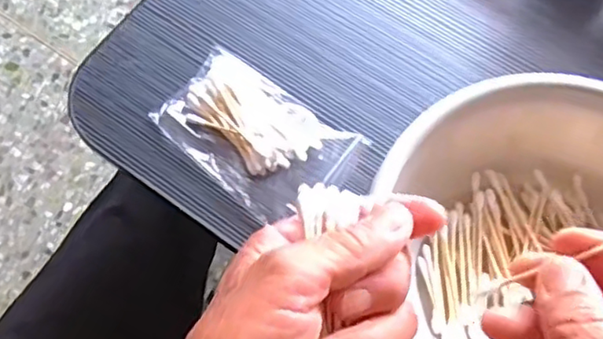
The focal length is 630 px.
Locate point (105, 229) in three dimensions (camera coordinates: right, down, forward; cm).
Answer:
(-15.3, 4.7, 48.2)

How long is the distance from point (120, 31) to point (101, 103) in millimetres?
54

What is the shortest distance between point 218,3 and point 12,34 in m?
0.674

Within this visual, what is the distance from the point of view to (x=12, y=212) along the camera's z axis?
2.857ft

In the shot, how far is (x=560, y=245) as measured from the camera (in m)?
0.247

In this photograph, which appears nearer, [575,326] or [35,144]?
[575,326]

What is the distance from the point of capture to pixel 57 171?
2.929 feet

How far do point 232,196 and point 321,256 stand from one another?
6.00 inches

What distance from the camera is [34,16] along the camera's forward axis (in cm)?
98.5

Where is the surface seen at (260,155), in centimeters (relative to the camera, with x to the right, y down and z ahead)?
(-2.5, -0.8, 37.0)

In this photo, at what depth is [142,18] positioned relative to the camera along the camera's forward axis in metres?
0.418

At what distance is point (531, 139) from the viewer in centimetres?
36.8

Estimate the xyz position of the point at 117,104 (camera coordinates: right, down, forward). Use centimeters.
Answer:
(-11.7, -4.1, 39.3)

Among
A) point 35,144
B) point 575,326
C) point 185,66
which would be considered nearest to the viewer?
point 575,326

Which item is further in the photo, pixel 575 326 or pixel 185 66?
pixel 185 66

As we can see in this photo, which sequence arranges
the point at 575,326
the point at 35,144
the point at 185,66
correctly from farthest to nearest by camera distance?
the point at 35,144 > the point at 185,66 > the point at 575,326

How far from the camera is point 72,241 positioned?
1.592 ft

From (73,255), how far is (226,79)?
0.197 meters

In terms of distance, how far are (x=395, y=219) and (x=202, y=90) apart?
18.3cm

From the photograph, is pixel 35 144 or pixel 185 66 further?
pixel 35 144

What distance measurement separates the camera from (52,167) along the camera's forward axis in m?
0.896

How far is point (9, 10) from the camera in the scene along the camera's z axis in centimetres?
98.4

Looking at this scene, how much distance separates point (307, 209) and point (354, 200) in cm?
2.9
